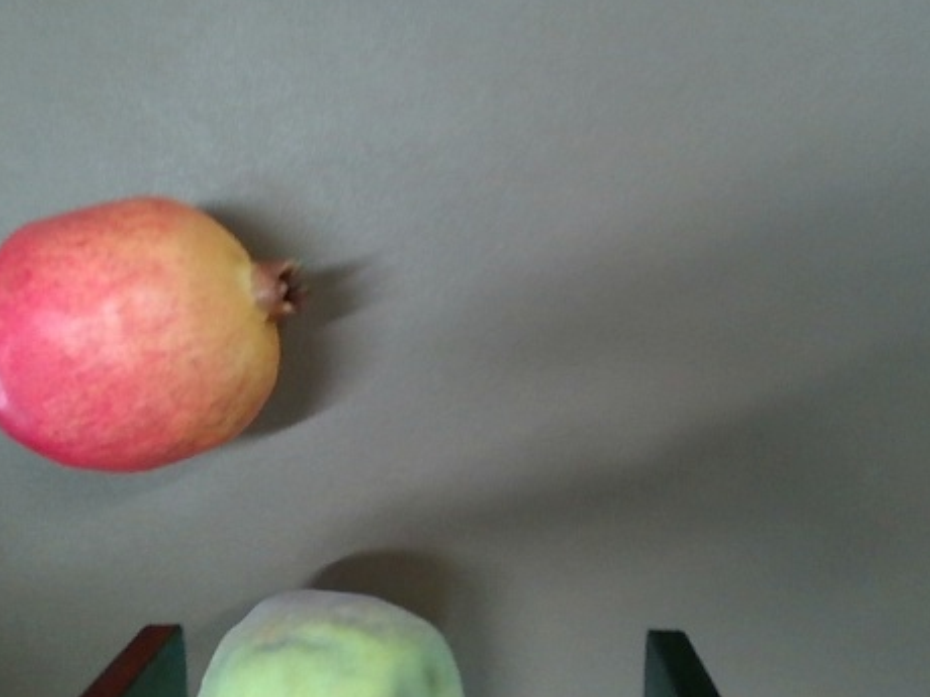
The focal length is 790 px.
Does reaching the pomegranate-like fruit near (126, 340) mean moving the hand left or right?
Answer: Left.
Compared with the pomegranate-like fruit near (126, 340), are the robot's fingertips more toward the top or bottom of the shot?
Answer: Bottom.
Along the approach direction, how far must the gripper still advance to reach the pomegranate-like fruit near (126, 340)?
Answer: 0.025 meters.
